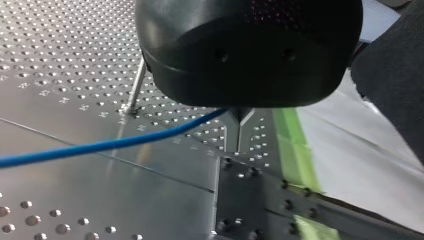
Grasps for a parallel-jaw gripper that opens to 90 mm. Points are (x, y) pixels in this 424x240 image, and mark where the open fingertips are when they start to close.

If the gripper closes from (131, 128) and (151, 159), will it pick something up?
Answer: Yes

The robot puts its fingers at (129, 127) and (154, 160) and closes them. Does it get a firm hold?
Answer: Yes

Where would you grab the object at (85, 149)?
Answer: [[133, 132], [148, 154]]

